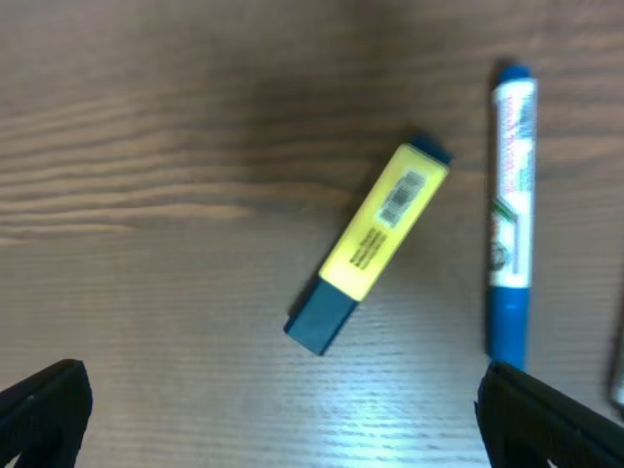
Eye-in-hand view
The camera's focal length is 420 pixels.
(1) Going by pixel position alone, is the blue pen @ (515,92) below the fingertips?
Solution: no
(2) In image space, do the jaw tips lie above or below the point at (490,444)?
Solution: above
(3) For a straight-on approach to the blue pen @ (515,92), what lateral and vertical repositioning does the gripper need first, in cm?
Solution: 10.7 cm right and 4.6 cm up
